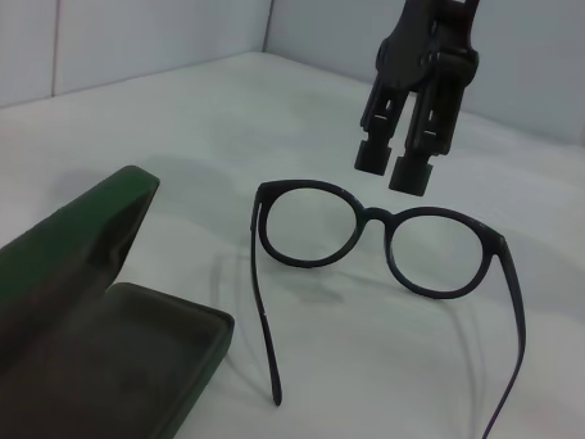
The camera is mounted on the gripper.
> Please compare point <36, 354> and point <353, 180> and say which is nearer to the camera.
point <36, 354>
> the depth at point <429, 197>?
roughly 633 millimetres
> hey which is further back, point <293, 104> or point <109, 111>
point <293, 104>
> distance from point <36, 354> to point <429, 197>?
roughly 387 millimetres
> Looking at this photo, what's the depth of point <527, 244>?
roughly 583 millimetres
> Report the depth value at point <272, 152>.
roughly 655 millimetres
